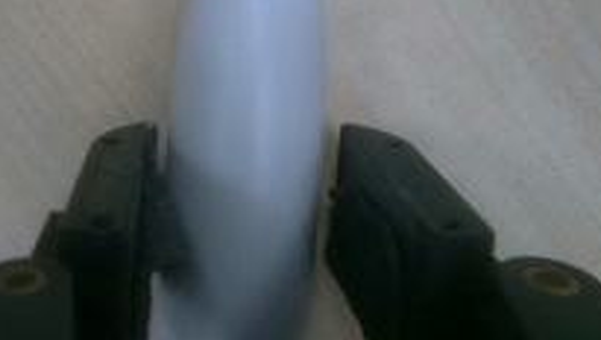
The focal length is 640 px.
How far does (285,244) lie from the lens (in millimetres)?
89

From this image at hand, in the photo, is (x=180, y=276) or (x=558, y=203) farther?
(x=558, y=203)

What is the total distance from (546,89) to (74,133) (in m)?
0.086

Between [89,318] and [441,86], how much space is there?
78 millimetres

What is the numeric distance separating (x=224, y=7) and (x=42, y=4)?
4.5 centimetres

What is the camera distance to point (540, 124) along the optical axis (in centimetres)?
12.5

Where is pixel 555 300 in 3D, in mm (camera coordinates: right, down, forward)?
(25, 13, 70)

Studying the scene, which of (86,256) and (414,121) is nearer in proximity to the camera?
(86,256)

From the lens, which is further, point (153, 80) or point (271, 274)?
point (153, 80)

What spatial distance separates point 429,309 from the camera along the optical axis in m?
0.076

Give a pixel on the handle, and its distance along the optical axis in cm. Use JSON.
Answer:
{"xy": [247, 101], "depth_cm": 8.4}

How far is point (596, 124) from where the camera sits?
12.6 centimetres

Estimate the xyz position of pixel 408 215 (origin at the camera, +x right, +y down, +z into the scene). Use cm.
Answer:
(1.2, 0.5, 7.9)

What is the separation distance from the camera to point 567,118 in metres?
0.125

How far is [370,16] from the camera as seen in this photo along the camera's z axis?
4.62 inches

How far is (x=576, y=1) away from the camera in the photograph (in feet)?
0.401

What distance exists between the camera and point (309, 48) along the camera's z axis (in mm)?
87
